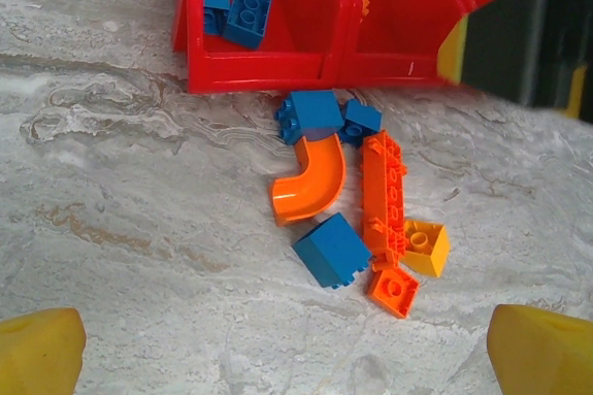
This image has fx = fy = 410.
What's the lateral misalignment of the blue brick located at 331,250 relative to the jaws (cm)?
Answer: From here, 3.3 cm to the right.
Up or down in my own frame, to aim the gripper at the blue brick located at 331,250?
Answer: For pointing at the blue brick located at 331,250, the required vertical shift in the gripper's frame is down.
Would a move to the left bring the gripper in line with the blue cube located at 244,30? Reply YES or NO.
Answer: YES
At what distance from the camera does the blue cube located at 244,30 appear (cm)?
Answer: About 32.6 cm.
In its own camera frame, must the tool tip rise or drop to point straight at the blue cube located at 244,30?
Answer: Head up to aim at the blue cube located at 244,30.
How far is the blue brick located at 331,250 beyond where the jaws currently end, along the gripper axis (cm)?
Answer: 15.8 cm from the fingertips.
